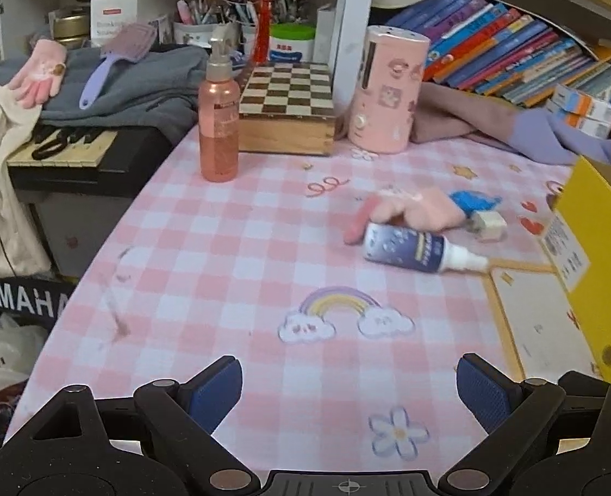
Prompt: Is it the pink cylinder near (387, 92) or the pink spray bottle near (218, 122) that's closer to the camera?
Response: pink spray bottle

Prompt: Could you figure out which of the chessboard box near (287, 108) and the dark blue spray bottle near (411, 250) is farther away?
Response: chessboard box

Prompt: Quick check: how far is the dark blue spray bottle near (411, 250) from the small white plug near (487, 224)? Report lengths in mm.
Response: 109

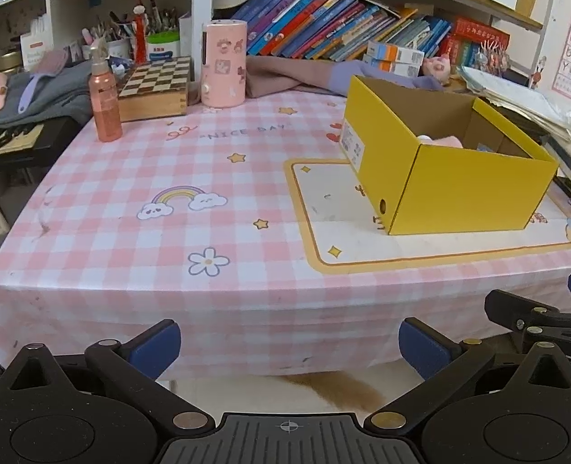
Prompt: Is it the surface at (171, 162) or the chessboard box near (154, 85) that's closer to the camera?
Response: surface at (171, 162)

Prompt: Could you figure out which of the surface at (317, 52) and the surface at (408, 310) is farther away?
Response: surface at (317, 52)

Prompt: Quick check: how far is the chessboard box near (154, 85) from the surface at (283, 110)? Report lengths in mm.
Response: 246

